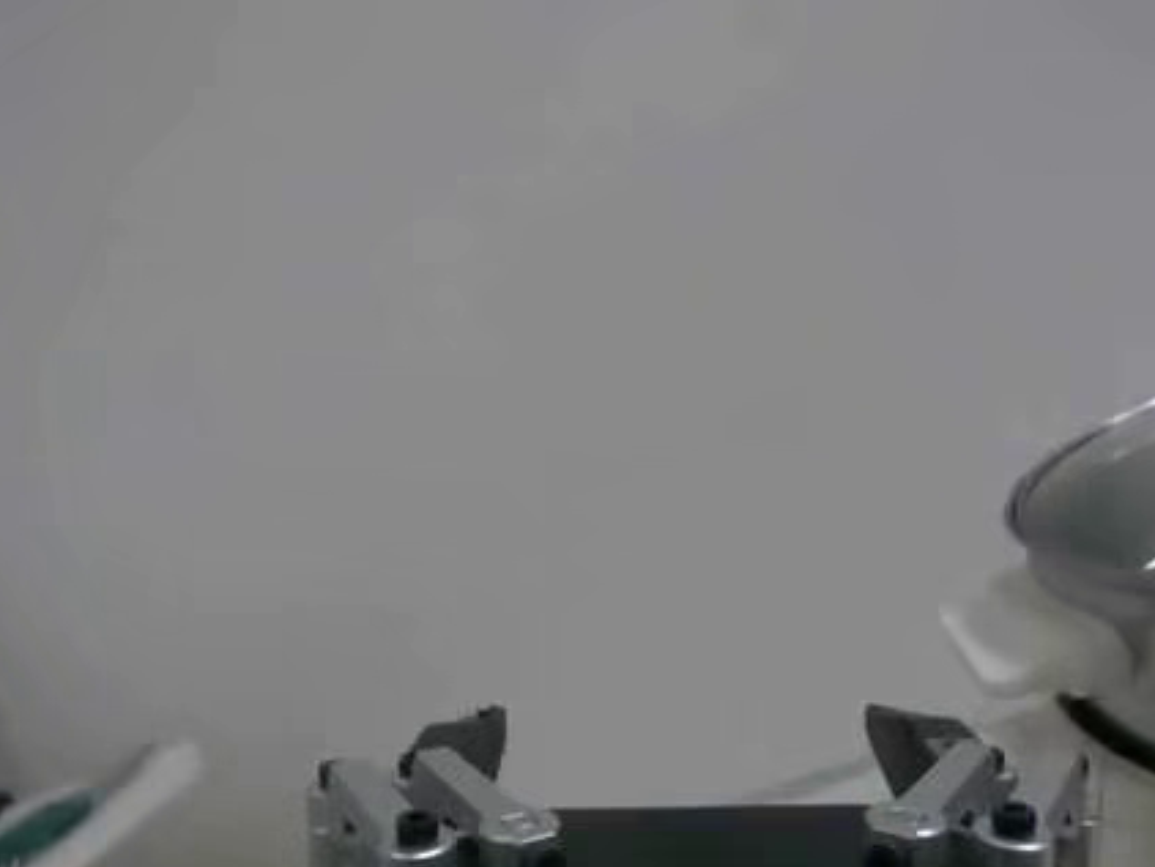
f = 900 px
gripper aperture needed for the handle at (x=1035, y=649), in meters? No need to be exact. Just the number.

0.04

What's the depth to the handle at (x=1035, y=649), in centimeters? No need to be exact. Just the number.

30

